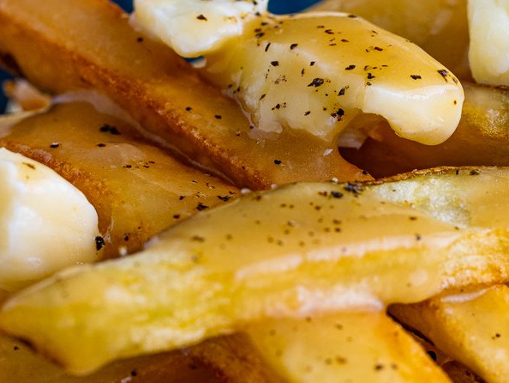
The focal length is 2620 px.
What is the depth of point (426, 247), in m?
0.28
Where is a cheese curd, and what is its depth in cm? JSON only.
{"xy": [304, 63], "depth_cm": 29.6}
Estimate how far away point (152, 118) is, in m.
0.30
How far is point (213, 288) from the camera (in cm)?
26.8
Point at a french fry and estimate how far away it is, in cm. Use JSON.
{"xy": [358, 253], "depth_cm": 27.5}
